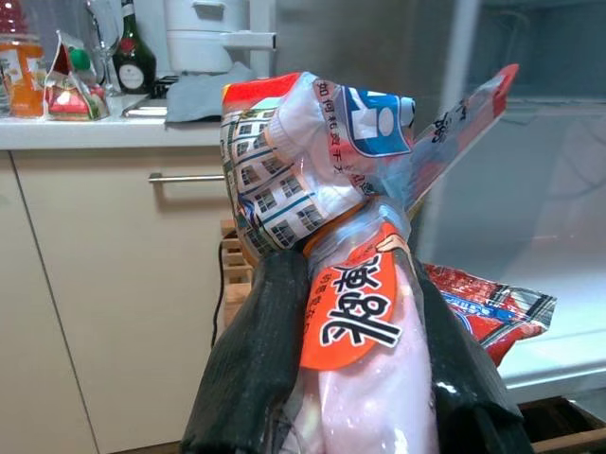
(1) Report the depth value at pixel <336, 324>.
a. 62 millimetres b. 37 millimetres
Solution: a.
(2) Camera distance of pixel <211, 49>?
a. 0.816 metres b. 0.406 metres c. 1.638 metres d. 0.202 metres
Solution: a.
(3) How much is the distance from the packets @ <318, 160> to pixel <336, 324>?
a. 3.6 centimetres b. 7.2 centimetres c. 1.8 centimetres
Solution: a.
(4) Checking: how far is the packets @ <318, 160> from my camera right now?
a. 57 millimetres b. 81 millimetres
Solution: b.
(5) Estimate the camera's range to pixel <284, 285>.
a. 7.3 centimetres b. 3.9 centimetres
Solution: a.
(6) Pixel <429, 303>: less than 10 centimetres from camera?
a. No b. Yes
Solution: b.
